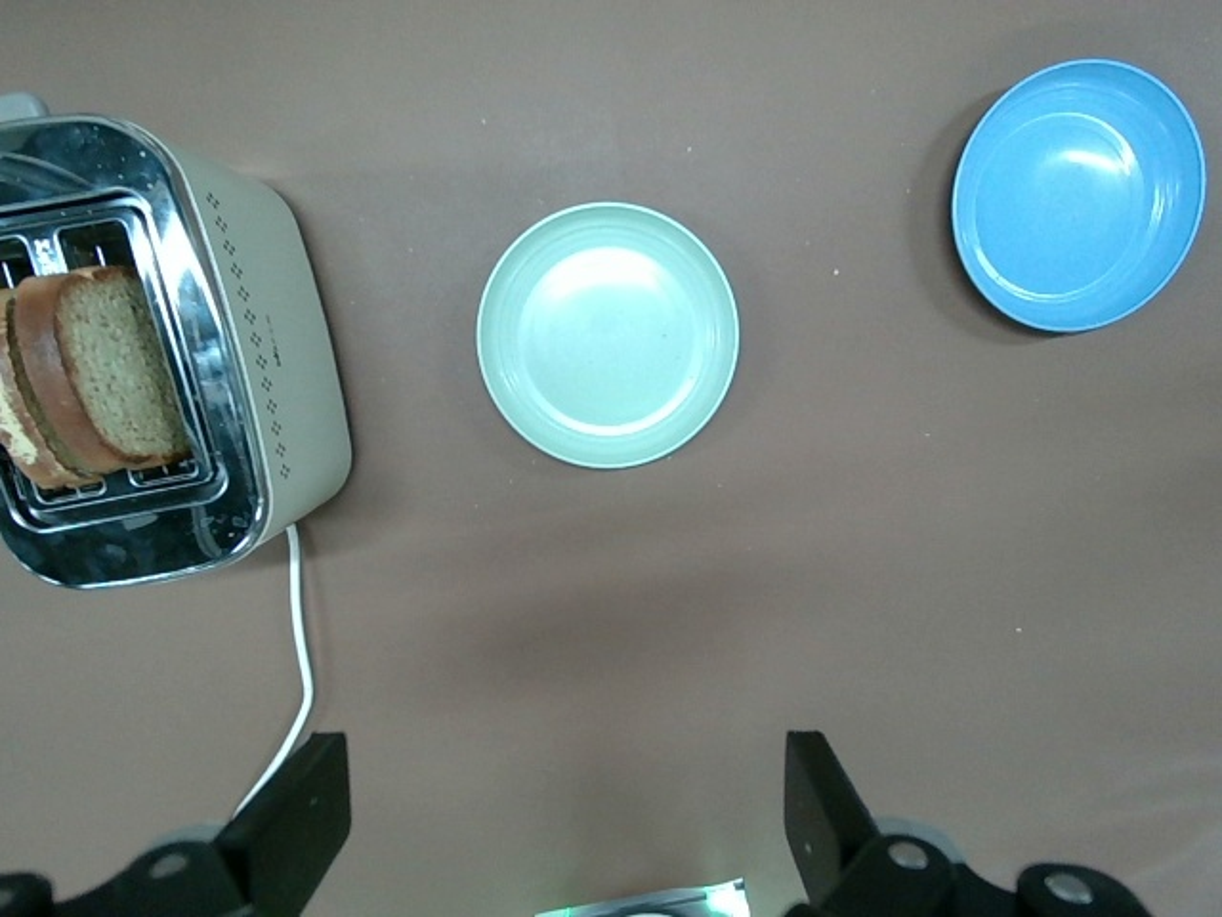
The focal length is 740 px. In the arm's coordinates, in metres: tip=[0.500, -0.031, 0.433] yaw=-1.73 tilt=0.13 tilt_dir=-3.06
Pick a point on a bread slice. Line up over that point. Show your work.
Bread slice: pixel (104, 390)
Going straight down, the gripper lands at: (587, 431)
Error right in the image: about -0.242 m
Error up in the image: about 0.059 m
Image right, in the arm's axes = (cos(yaw), sin(yaw)) = (cos(-1.73), sin(-1.73)) = (-0.159, -0.987)
Image up, in the arm's axes = (-sin(yaw), cos(yaw)) = (0.987, -0.159)
Move = error right * image right + error up * image up = -0.242 * (-0.159, -0.987) + 0.059 * (0.987, -0.159) = (0.097, 0.229) m
Target = tip + move = (0.500, -0.031) + (0.097, 0.229) = (0.597, 0.198) m
Distance to move = sqrt(0.097^2 + 0.229^2) = 0.249 m
Lined up before moving (within 0.02 m)? 0.249 >= 0.02, so no
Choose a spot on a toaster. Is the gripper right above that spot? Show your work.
Toaster: pixel (96, 191)
Going straight down, the gripper lands at: (587, 431)
Error right in the image: about -0.248 m
Error up in the image: about 0.159 m
Image right, in the arm's axes = (cos(yaw), sin(yaw)) = (cos(-1.73), sin(-1.73)) = (-0.159, -0.987)
Image up, in the arm's axes = (-sin(yaw), cos(yaw)) = (0.987, -0.159)
Move = error right * image right + error up * image up = -0.248 * (-0.159, -0.987) + 0.159 * (0.987, -0.159) = (0.196, 0.219) m
Target = tip + move = (0.500, -0.031) + (0.196, 0.219) = (0.696, 0.188) m
Distance to move = sqrt(0.196^2 + 0.219^2) = 0.294 m
Lined up (within 0.02 m)? 0.294 >= 0.02, so no
